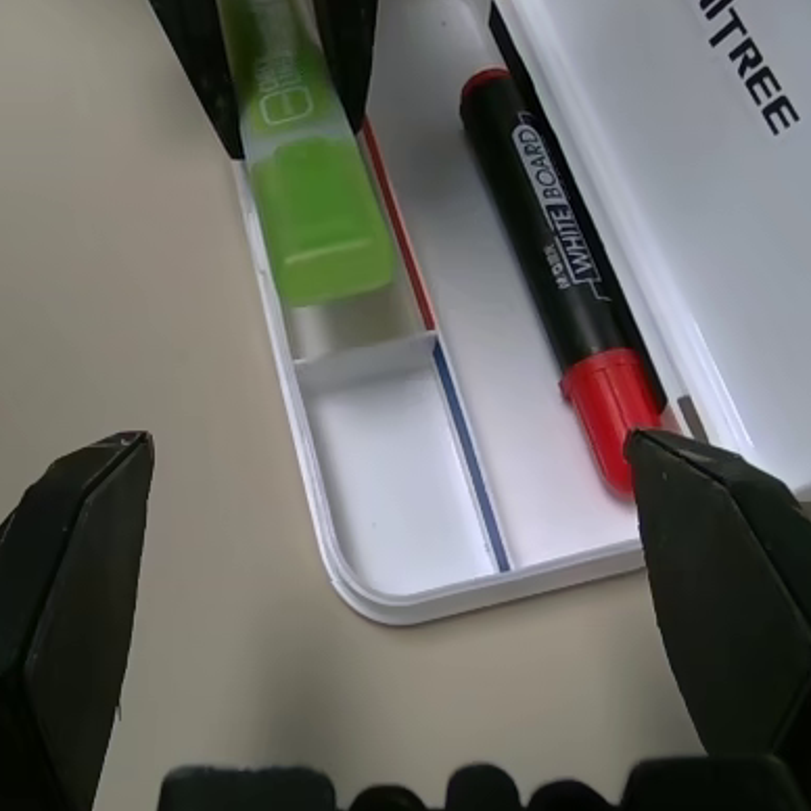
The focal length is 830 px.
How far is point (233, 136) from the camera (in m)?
0.19
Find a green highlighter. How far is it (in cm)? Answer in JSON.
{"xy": [327, 230], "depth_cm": 18.1}
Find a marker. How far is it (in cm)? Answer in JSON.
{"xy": [605, 381], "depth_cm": 18.8}
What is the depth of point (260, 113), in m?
0.19
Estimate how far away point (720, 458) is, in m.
0.10
